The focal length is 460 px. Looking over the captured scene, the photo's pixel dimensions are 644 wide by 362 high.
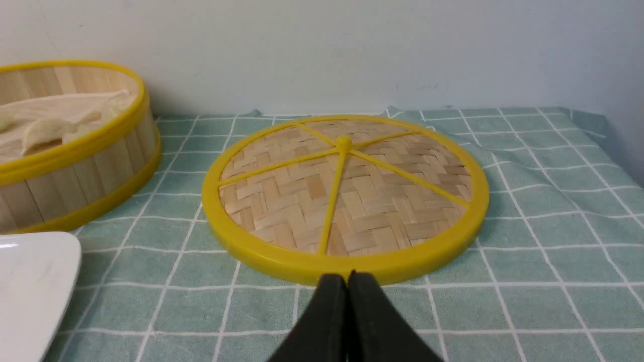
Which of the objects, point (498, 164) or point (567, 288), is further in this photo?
point (498, 164)

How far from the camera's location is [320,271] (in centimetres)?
30.0

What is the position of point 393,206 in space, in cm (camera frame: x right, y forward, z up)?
(5.5, 35.0, -1.6)

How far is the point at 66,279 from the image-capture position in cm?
29.3

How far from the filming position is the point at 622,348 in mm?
268

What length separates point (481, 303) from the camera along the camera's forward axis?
0.977 feet

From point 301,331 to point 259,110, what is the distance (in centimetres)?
48.8

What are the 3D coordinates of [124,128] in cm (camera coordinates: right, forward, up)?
(-16.6, 38.4, 4.8)

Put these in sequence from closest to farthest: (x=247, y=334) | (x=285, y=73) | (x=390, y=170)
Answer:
(x=247, y=334), (x=390, y=170), (x=285, y=73)

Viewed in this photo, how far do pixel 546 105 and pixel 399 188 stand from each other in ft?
0.950

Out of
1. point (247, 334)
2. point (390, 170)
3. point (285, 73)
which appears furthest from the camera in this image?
point (285, 73)

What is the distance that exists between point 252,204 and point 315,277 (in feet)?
0.285

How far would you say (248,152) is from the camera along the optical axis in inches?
16.70

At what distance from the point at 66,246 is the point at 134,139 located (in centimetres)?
11.5

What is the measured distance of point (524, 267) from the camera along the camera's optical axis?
323 millimetres

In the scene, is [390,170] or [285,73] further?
[285,73]

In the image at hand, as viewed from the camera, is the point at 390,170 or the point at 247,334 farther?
the point at 390,170

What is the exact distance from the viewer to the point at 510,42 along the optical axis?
0.501m

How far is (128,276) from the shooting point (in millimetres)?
322

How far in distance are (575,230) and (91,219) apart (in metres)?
0.386

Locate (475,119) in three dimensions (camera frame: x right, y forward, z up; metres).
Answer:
(0.177, 0.527, 0.076)

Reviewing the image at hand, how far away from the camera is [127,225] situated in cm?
37.0

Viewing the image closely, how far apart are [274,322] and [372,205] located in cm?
11.7
